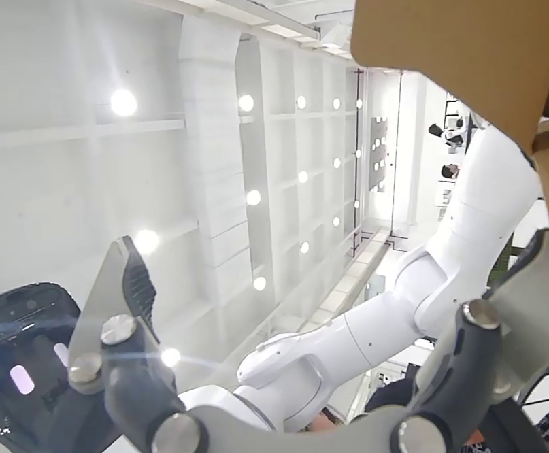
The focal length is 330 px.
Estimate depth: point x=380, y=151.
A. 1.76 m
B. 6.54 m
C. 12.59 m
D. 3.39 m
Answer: B. 6.54 m
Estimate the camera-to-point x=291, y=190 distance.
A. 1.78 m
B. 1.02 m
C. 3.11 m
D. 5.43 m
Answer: D. 5.43 m
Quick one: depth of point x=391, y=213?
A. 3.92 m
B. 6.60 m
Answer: B. 6.60 m
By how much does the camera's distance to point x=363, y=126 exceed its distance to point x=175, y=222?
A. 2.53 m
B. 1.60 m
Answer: A. 2.53 m
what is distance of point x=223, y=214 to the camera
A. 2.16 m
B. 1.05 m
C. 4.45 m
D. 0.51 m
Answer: C. 4.45 m
